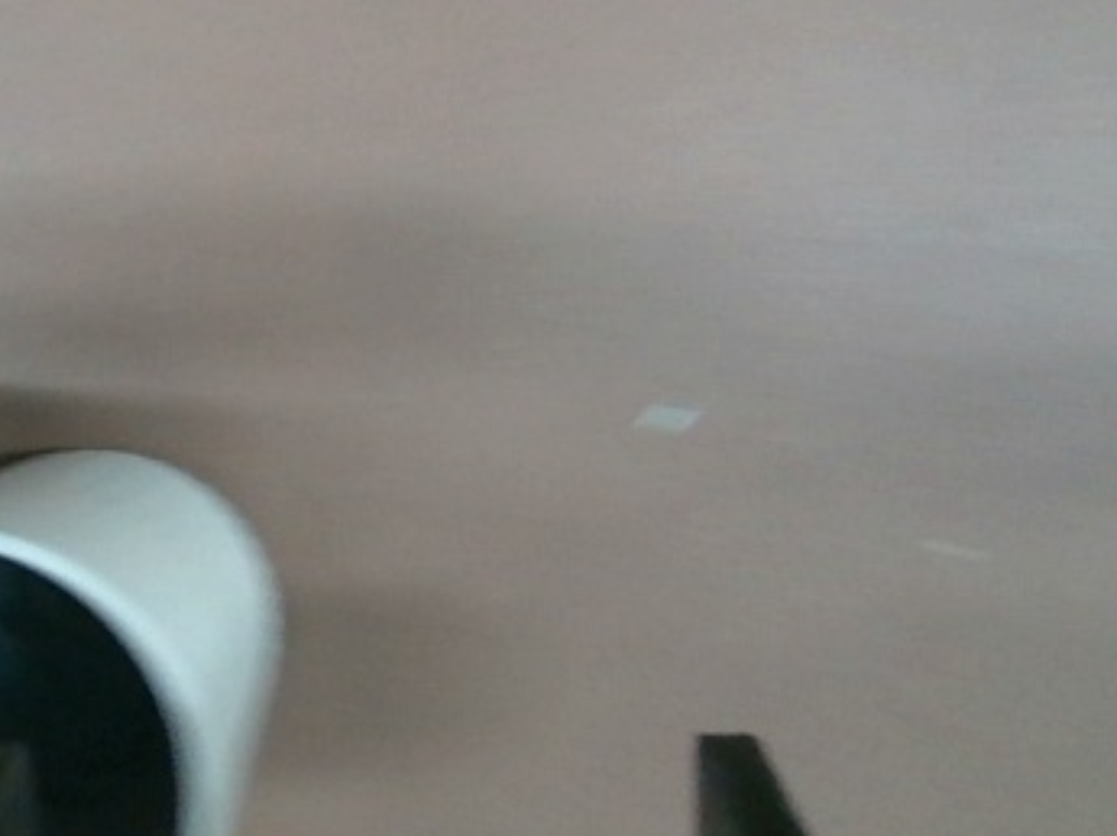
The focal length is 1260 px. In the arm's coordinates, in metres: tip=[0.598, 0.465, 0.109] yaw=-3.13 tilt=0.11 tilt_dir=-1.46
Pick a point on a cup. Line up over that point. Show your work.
Cup: at (105, 665)
Spot straight below the gripper: (400, 584)
Gap right in the image ≈ -0.060 m
Gap up in the image ≈ -0.012 m
Image right, in the arm's axes = (cos(yaw), sin(yaw)) = (cos(-3.13), sin(-3.13)) = (-1.000, -0.012)
Image up, in the arm's axes = (-sin(yaw), cos(yaw)) = (0.012, -1.000)
Move = gap right × image right + gap up × image up = -0.060 × (-1.000, -0.012) + (-0.012) × (0.012, -1.000) = (0.060, 0.013) m
Goal = tip + move = (0.598, 0.465) + (0.060, 0.013) = (0.658, 0.478) m
Length of the move = √(0.060² + 0.013²) = 0.061 m
Already lined up (within 0.02 m)? 0.061 ≥ 0.02, so no
